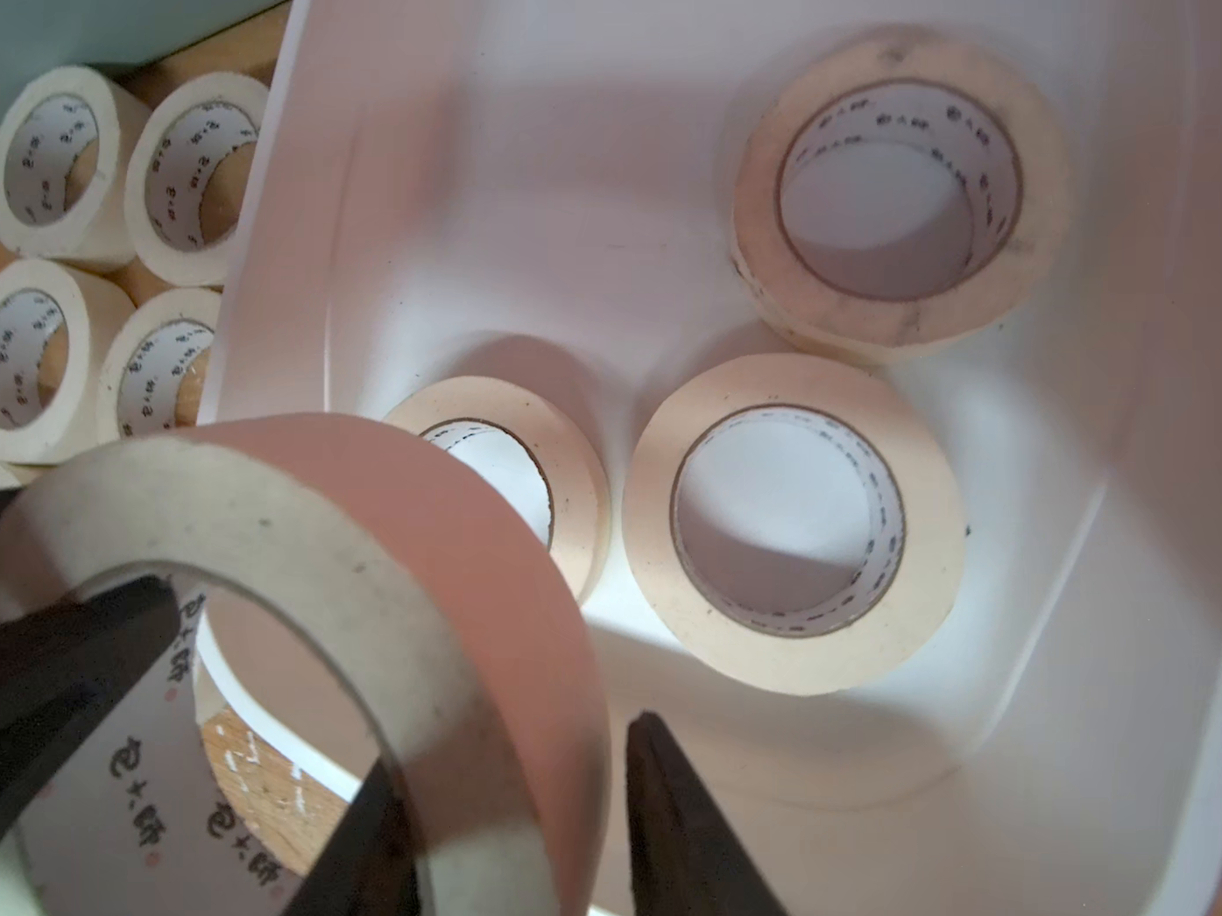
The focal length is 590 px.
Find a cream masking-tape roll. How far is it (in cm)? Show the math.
Position in the image: (71, 110)
Edge pixels: (54, 259), (77, 66)
Apparent span = sqrt((77 - 54)^2 + (259 - 66)^2) = 194 px
Real span ≈ 11.9 cm
Depth = focal length * real span / apparent span = 590 * 11.9 / 194 = 36.2 cm
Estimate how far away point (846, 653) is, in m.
0.208
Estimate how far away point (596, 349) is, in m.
0.284
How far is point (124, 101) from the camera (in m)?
0.364
